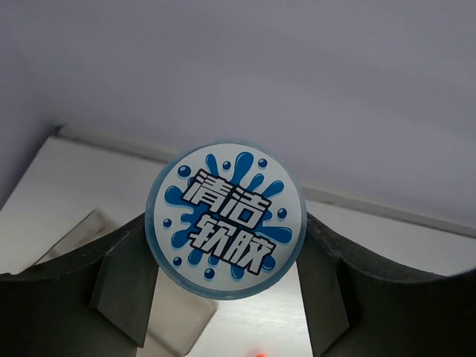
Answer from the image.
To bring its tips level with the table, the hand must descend 351 millimeters.
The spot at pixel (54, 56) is 166 millimeters above the table.
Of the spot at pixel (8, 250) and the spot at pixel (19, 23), the spot at pixel (8, 250) is lower.
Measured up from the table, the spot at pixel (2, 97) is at 115 millimeters.
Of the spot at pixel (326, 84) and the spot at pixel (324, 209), the spot at pixel (326, 84) is higher.
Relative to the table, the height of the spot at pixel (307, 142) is 129 millimeters.
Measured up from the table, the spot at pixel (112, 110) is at 81 millimeters.
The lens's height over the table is 482 millimeters.
